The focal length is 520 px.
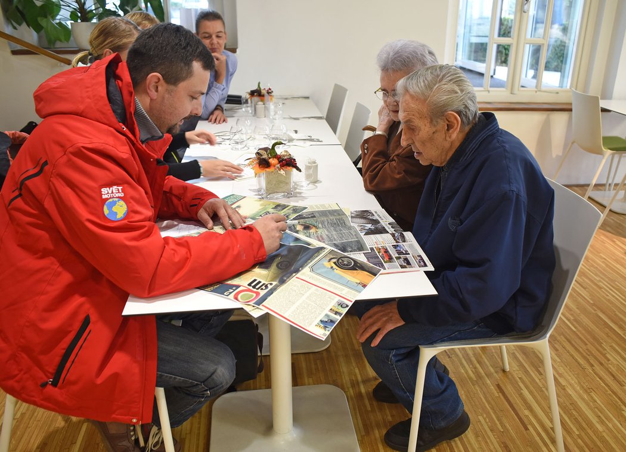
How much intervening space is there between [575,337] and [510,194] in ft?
4.77

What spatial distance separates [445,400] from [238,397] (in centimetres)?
79

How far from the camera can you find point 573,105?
3.96 meters

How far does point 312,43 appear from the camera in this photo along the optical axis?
14.1 feet

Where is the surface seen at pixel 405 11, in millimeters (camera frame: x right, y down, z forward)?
(753, -1754, 4250)

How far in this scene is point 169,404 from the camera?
5.34 feet

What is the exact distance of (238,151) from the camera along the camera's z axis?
2646mm

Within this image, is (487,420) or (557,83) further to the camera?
(557,83)

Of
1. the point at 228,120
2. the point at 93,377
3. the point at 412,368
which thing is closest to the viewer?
the point at 93,377

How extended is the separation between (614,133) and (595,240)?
147 cm

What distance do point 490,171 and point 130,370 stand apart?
3.65 feet

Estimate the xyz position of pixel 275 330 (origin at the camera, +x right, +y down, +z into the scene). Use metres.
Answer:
(-0.12, 0.33, 1.63)

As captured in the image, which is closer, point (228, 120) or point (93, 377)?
point (93, 377)

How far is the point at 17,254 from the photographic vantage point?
129 cm

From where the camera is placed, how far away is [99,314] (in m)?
1.31

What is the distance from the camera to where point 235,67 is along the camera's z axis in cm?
378

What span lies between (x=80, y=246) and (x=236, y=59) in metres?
2.90

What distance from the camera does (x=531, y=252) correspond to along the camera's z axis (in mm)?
1564

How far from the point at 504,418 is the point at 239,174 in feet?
4.76

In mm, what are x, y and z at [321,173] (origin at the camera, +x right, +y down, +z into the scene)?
(36, -232, 2295)

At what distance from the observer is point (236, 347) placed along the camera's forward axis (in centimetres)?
212

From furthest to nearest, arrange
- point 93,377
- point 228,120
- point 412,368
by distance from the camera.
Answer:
point 228,120 → point 412,368 → point 93,377

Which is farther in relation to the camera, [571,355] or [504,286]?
[571,355]
